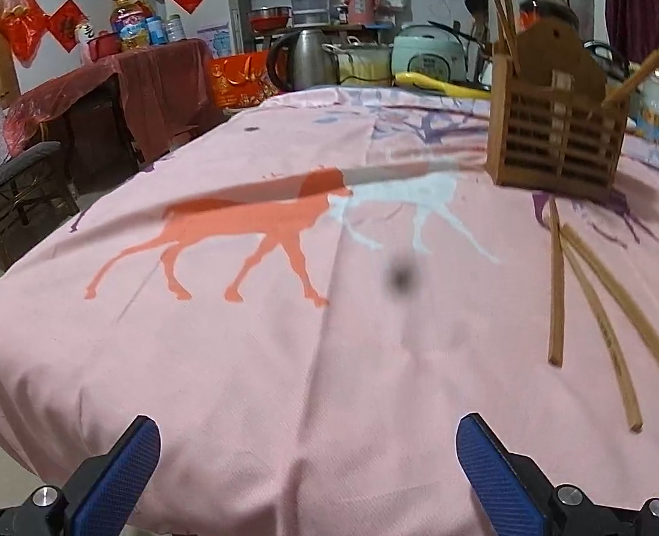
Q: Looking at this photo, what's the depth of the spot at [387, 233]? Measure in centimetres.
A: The depth is 27.0 centimetres.
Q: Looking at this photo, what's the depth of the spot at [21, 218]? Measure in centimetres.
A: The depth is 161.8 centimetres.
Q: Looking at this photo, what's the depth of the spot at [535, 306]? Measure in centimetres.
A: The depth is 20.2 centimetres.
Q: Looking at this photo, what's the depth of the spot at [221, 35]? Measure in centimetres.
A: The depth is 206.5 centimetres.
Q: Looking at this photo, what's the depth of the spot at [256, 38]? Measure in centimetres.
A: The depth is 207.9 centimetres.
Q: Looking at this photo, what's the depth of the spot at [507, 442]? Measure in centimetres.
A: The depth is 13.0 centimetres.
